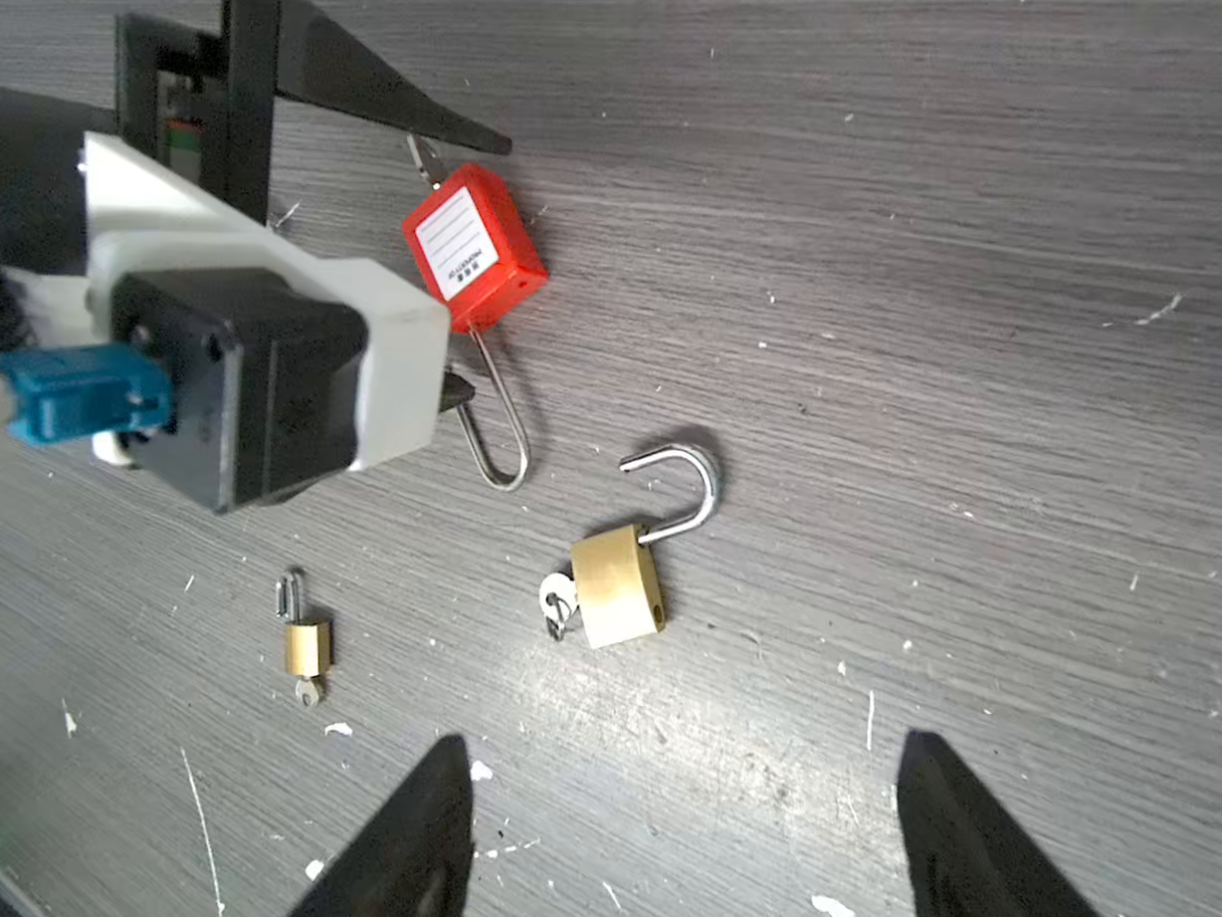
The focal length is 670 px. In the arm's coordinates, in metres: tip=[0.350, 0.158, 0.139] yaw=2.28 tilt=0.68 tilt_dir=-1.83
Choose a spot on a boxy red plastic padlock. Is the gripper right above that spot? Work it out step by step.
Boxy red plastic padlock: pixel (478, 261)
Going straight down, the gripper lands at: (852, 587)
Error right in the image ≈ -0.125 m
Error up in the image ≈ 0.105 m
Image right, in the arm's axes = (cos(yaw), sin(yaw)) = (cos(2.28), sin(2.28)) = (-0.651, 0.759)
Image up, in the arm's axes = (-sin(yaw), cos(yaw)) = (-0.759, -0.651)
Move = error right * image right + error up * image up = -0.125 * (-0.651, 0.759) + 0.105 * (-0.759, -0.651) = (0.002, -0.163) m
New position = tip + move = (0.350, 0.158) + (0.002, -0.163) = (0.352, -0.005) m
Distance to move = sqrt(0.002^2 + (-0.163)^2) = 0.163 m
Lined up (within 0.02 m)? 0.163 >= 0.02, so no
